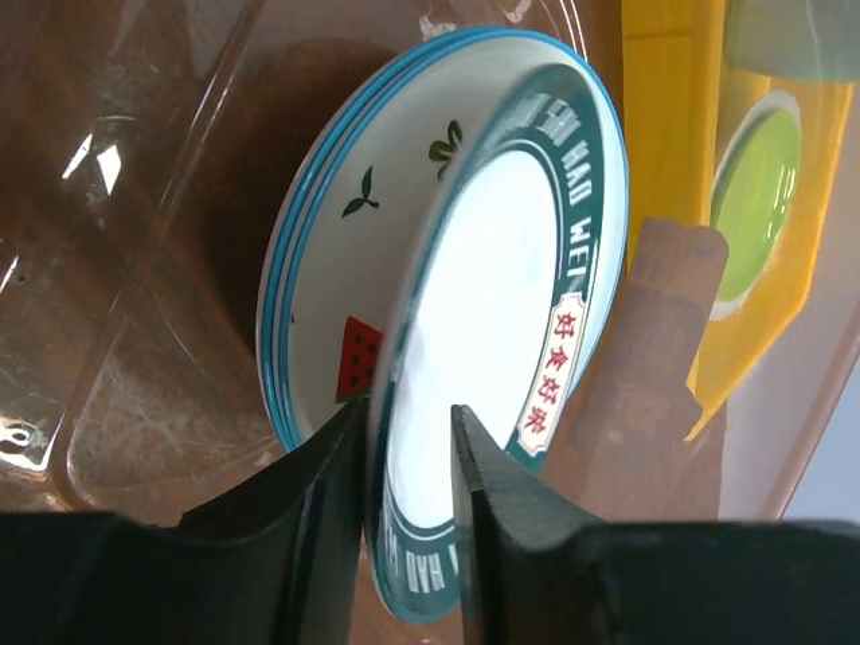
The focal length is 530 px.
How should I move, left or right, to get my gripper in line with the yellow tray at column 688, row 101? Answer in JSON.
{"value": "right"}
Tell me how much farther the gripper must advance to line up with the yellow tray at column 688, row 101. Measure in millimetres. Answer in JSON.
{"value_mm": 199}
